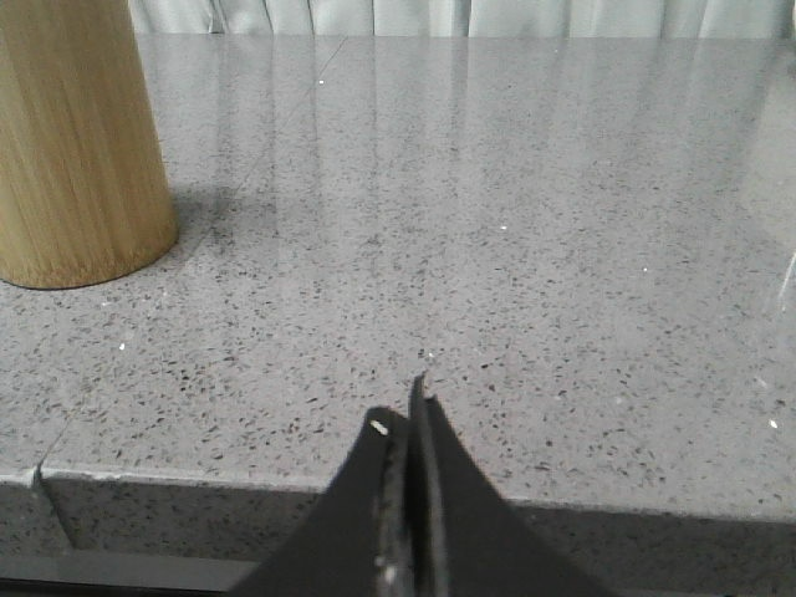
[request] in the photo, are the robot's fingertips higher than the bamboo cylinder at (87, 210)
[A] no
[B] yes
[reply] A
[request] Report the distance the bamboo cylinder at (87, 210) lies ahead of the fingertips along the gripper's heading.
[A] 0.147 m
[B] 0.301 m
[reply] A
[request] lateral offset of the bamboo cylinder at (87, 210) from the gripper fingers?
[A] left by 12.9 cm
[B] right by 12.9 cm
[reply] A
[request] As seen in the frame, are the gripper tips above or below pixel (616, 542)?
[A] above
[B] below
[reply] A
